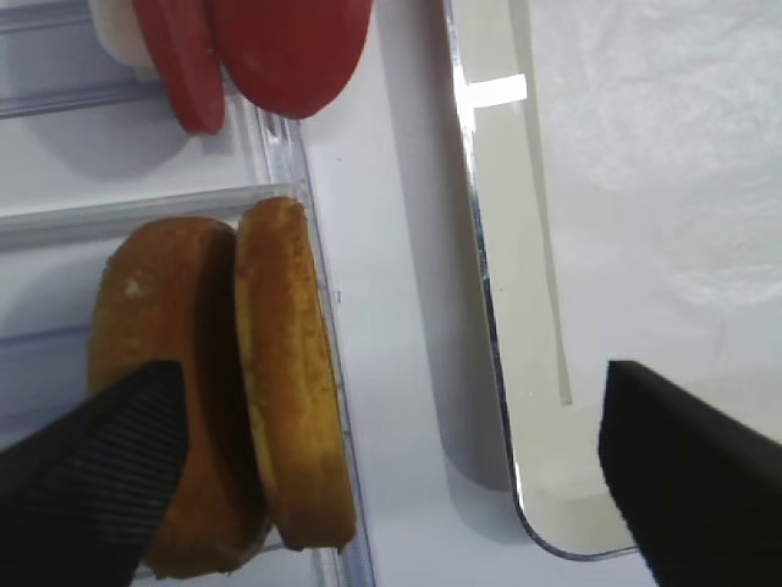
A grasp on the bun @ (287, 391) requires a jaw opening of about 19 mm.
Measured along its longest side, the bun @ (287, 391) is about 80 mm.
